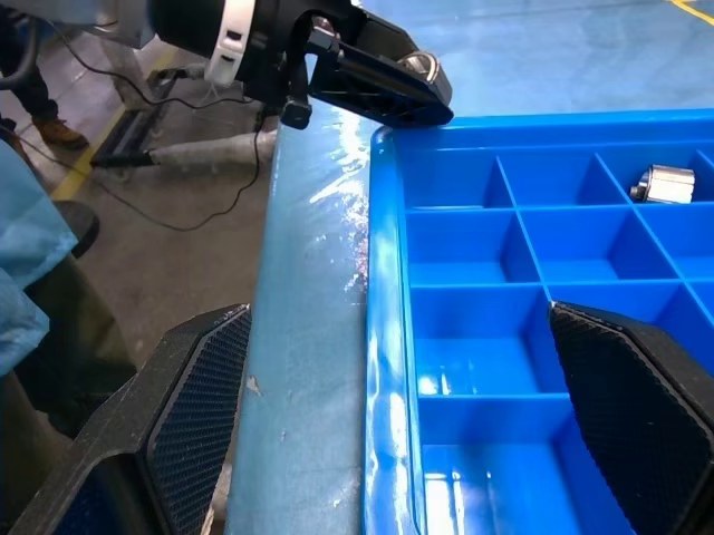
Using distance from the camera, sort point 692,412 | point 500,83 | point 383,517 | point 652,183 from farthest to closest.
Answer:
1. point 500,83
2. point 652,183
3. point 383,517
4. point 692,412

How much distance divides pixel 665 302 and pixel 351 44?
181mm

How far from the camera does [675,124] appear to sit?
0.726 ft

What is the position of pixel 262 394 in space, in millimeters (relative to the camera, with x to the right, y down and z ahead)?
(-38, 56, 191)

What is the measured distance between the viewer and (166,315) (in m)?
0.93

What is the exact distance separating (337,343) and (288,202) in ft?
0.37

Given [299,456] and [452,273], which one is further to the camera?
[452,273]

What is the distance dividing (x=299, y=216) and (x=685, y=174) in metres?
0.21

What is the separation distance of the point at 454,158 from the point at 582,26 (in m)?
0.36

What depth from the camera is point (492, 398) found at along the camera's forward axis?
5.75 inches

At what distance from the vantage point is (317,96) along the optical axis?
0.672 feet

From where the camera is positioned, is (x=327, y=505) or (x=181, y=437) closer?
(x=181, y=437)

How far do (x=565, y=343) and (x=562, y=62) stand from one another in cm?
41.6

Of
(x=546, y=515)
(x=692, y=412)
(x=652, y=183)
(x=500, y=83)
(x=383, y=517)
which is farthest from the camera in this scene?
(x=500, y=83)

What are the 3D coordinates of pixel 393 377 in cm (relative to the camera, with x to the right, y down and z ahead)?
(1.3, 3.4, 13.7)

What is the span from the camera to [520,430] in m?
0.16

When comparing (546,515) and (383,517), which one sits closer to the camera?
(383,517)

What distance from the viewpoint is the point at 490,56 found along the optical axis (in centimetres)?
43.9

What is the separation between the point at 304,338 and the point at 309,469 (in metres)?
0.06

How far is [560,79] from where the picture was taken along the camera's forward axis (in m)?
0.39

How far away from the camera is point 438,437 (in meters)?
0.17

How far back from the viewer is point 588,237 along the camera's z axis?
214mm

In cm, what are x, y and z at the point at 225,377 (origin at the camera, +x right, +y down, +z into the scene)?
(-2.5, 2.2, 8.6)
